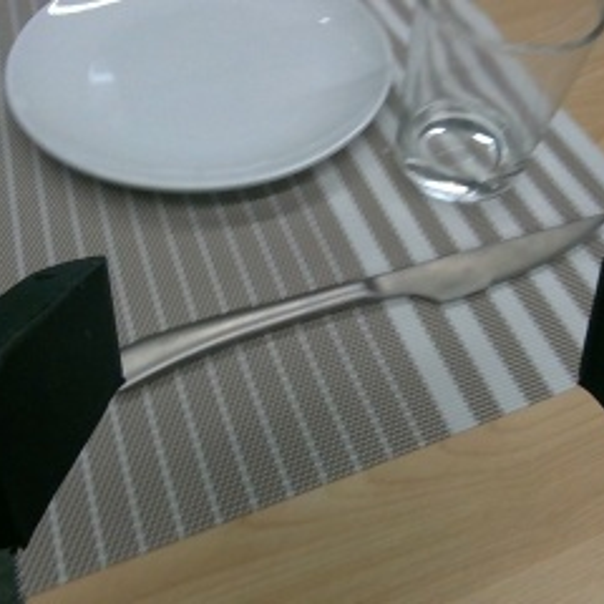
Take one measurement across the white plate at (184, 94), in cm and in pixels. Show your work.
Real span ≈ 18.6 cm
Edges: (8, 95), (383, 95)
Span in the image = 383 - 8 = 375 px
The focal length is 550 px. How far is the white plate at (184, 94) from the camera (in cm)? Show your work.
Depth = focal length × real span / span in the image = 550 × 18.6 / 375 = 27.3 cm
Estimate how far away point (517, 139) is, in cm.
22.9
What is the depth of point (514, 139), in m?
0.23
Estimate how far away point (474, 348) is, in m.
0.22
